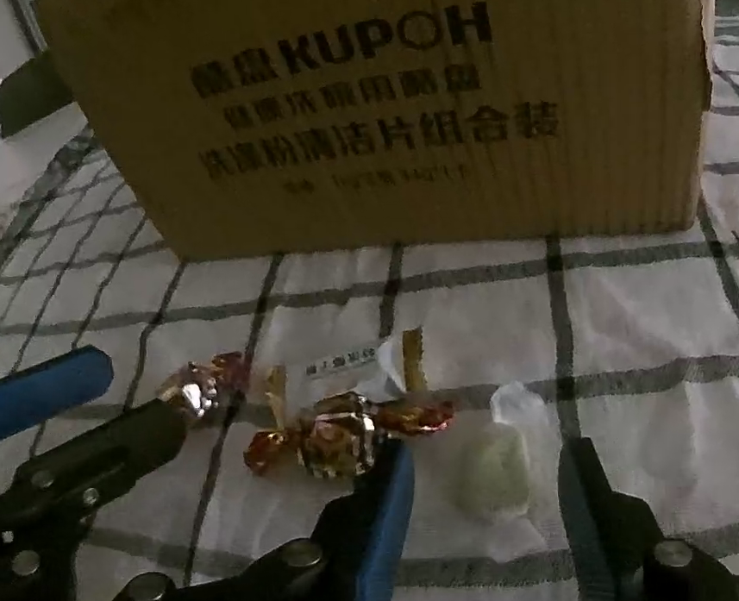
<question>the point at (485, 497) or the point at (86, 329) nearer to camera
Answer in JSON.</question>
<answer>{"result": "point at (485, 497)"}</answer>
<question>Is the point at (611, 172) or is the point at (489, 563) the farther one from the camera? Answer in JSON.</question>
<answer>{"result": "point at (611, 172)"}</answer>
<question>For the log: distance between the point at (485, 497) and the point at (59, 208) (centimeters)? Answer in JSON.</question>
<answer>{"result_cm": 43.2}</answer>
